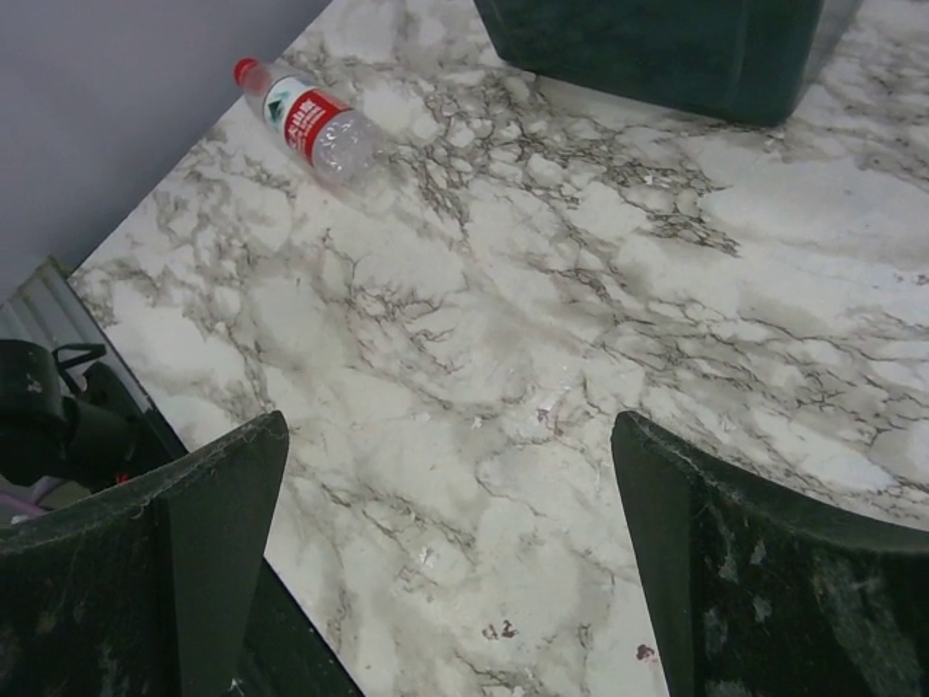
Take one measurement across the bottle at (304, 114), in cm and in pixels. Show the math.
Physical size ≈ 5.7 cm
Endpoints: (282, 140), (324, 92)
Size in pixels = √((324 - 282)² + (140 - 92)²) = 64 px
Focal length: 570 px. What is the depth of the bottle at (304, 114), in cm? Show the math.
Depth = focal length × physical size / size in pixels = 570 × 5.7 / 64 = 50.8 cm
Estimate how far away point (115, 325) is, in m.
0.562
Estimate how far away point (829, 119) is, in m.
0.398
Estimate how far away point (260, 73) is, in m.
0.572
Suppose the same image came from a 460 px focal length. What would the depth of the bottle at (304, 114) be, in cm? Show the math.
Depth = focal length × physical size / size in pixels = 460 × 5.7 / 64 = 41.0 cm
